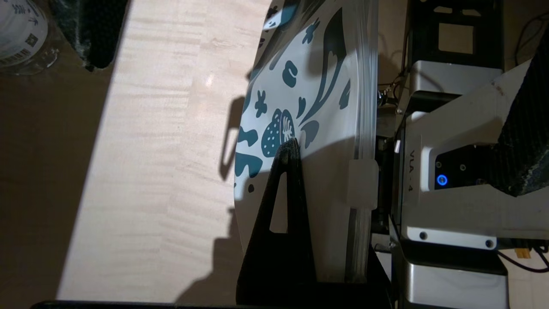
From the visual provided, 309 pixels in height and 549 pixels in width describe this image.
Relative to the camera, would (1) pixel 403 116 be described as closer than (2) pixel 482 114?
No

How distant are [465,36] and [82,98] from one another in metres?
0.561

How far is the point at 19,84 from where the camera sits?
0.263 m

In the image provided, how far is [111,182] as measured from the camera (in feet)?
0.833

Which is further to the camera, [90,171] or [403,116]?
[403,116]

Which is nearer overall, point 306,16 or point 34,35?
point 306,16

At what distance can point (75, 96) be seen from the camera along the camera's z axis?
0.868 ft

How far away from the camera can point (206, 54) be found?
27.9 cm

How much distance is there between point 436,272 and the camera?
1.270ft

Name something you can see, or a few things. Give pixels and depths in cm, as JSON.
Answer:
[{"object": "bag", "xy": [300, 86], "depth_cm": 12.1}, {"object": "zip slider", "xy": [363, 185], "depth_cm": 6.9}]

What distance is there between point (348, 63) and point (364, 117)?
0.023 metres

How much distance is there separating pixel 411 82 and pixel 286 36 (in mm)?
364

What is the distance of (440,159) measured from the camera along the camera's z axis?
433mm

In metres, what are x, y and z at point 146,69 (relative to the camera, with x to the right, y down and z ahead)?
(-0.128, -0.090, 0.273)

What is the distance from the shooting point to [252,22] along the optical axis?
288 mm

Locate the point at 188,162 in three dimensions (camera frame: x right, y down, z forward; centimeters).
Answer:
(-8.1, 0.2, 26.1)

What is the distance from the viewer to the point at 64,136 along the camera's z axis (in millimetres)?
258

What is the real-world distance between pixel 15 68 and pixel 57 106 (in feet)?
0.140
